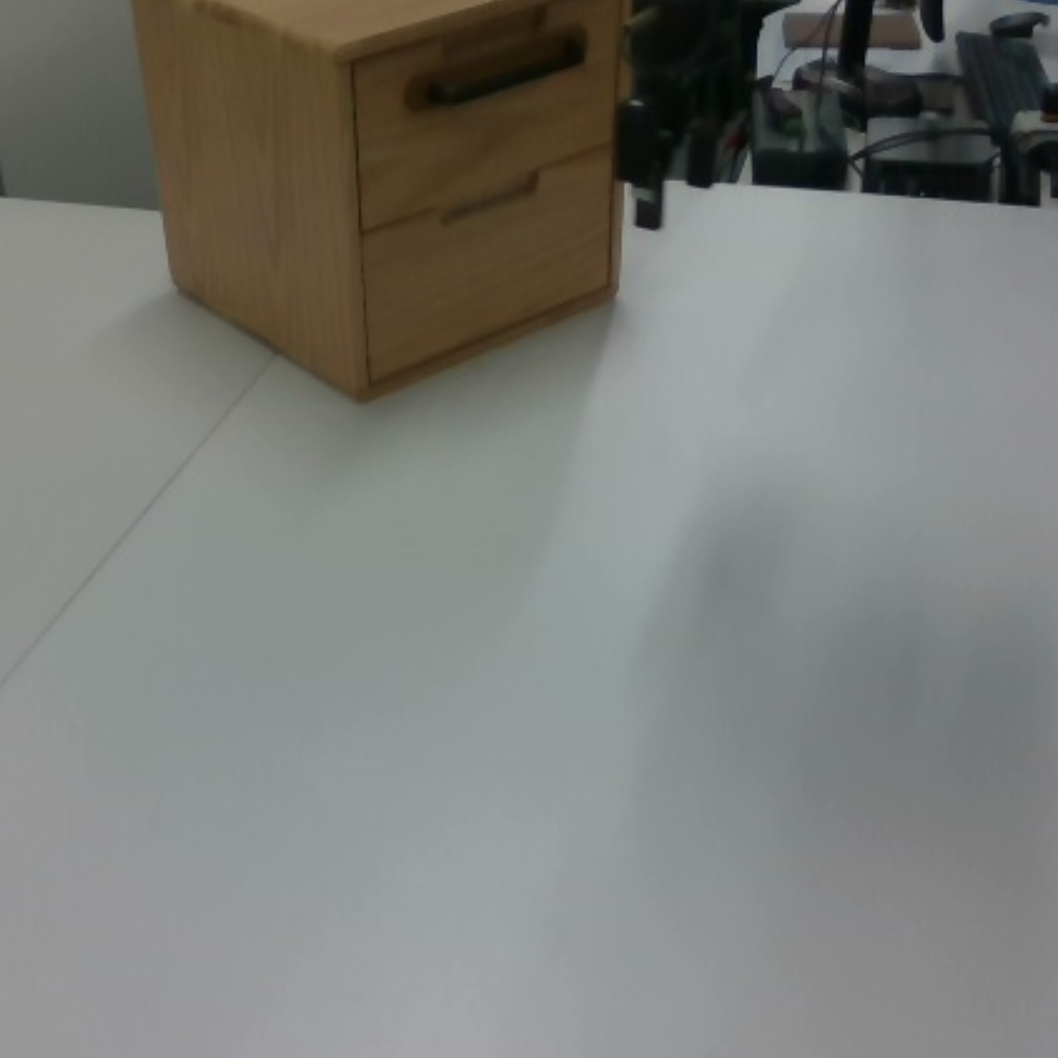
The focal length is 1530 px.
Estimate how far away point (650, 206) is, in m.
1.131
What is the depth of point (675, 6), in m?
1.049
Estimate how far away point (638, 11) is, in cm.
107.1
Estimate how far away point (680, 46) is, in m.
1.063
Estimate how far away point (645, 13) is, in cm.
106.4
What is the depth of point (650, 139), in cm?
108.4
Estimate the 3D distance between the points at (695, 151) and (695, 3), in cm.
15.2
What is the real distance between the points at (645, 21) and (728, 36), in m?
0.059
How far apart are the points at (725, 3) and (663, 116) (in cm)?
8.6
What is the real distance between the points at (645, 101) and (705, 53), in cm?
5.1
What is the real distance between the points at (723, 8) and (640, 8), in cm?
5.6
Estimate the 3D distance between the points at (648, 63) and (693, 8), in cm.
5.1
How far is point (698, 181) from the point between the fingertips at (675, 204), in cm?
3.8
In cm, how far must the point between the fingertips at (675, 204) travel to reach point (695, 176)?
3.8
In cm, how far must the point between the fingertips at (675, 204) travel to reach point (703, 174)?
3.9
